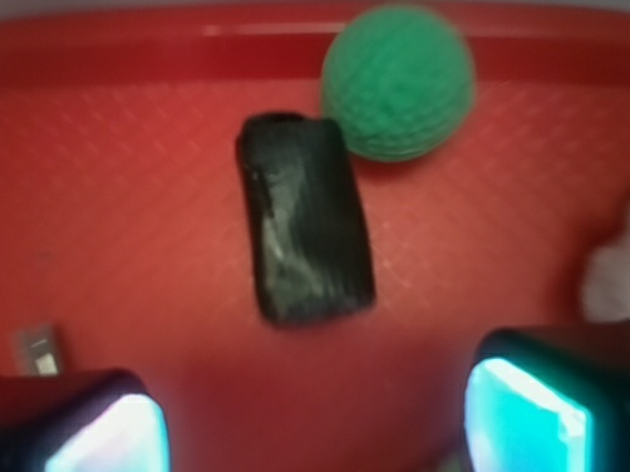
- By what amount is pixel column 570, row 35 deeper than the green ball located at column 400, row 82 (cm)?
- 2.1 centimetres.
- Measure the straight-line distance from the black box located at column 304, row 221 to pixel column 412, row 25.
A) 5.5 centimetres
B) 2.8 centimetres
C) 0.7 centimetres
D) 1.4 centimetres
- A) 5.5 centimetres
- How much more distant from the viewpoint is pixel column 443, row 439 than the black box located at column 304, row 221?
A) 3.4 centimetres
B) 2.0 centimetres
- A) 3.4 centimetres
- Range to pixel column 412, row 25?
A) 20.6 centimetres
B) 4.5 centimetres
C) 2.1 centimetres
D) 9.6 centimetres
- D) 9.6 centimetres
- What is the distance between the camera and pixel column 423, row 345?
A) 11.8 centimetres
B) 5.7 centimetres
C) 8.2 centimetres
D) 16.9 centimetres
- A) 11.8 centimetres
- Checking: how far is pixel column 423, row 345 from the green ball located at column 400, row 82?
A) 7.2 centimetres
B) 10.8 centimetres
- A) 7.2 centimetres
